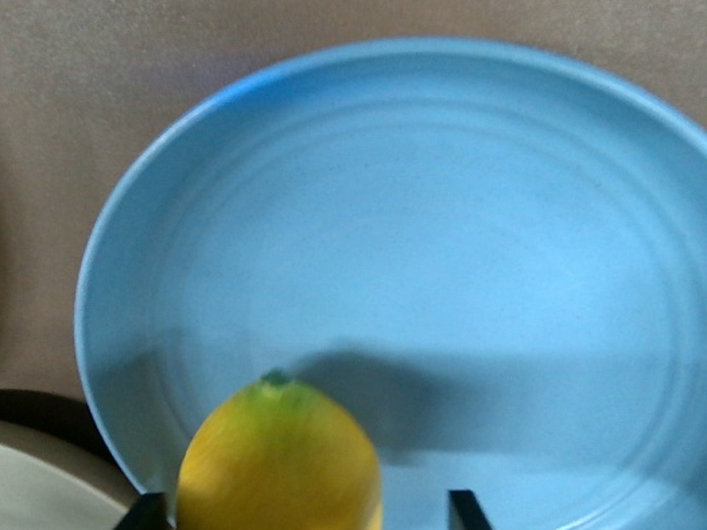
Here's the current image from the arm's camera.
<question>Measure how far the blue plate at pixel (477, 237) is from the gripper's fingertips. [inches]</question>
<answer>3.8</answer>
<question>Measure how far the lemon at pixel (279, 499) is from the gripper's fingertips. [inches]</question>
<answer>1.2</answer>
